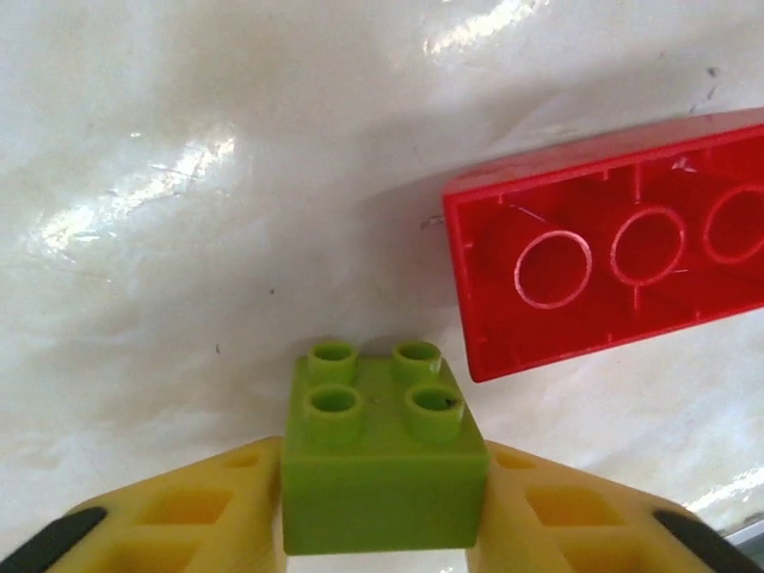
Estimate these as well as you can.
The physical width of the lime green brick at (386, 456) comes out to 3.2 centimeters.
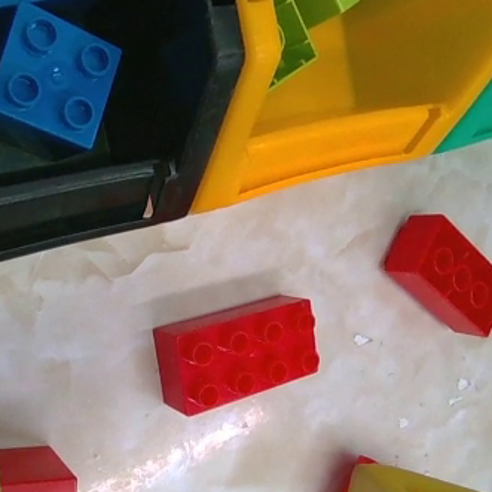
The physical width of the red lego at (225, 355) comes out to 3.5 centimeters.
